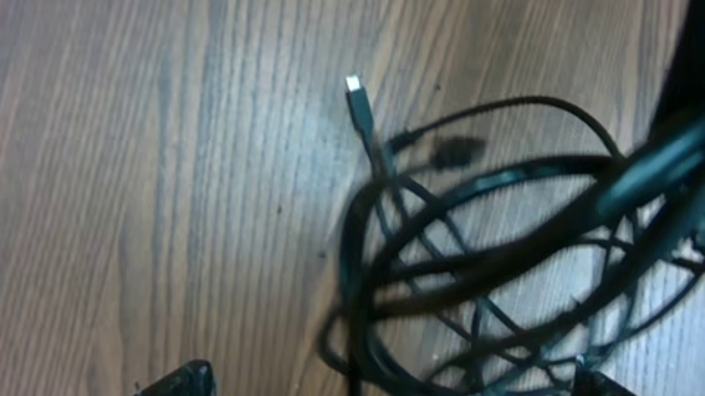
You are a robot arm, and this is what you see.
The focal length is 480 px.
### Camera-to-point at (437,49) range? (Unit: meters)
0.303

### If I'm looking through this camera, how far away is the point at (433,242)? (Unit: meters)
0.298

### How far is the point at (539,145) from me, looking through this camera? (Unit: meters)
0.301

